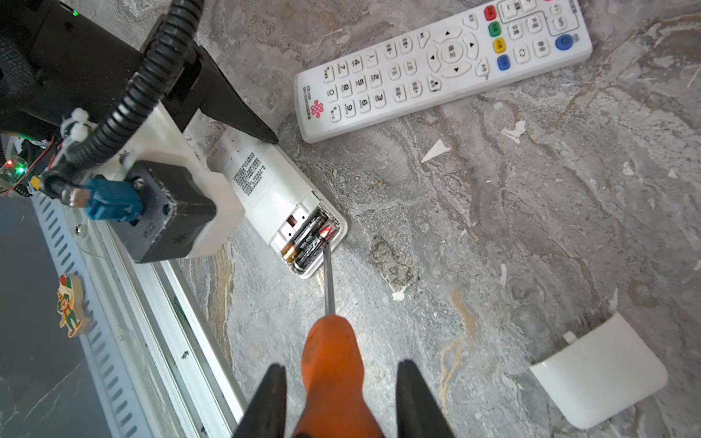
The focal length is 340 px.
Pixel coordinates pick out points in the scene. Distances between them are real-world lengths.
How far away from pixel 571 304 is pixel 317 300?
0.158 meters

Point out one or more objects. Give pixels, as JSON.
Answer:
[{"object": "orange-handled screwdriver", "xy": [332, 364]}]

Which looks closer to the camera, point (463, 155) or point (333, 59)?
point (463, 155)

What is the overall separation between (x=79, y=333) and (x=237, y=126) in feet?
0.879

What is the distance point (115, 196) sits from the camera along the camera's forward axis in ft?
0.400

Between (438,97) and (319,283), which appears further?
(319,283)

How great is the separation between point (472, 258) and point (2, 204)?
52.1cm

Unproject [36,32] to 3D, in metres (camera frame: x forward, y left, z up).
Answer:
(0.141, 0.144, 0.080)

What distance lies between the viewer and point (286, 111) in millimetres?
265

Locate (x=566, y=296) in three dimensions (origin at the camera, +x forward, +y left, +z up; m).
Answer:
(0.200, -0.123, -0.041)

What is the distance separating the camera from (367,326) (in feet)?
0.775

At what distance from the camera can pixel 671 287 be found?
0.608ft

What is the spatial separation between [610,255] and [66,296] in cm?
44.2

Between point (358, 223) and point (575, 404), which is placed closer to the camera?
point (575, 404)

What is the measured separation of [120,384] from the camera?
0.999 ft

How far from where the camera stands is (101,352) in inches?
12.34

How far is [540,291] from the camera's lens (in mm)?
204

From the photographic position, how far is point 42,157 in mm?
346
